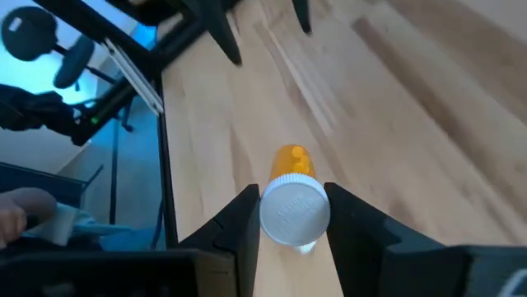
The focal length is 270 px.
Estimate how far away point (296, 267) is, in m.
0.244
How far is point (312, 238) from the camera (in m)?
0.093
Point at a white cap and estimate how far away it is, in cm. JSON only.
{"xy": [295, 202], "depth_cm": 9.0}
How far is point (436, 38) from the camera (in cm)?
25.3
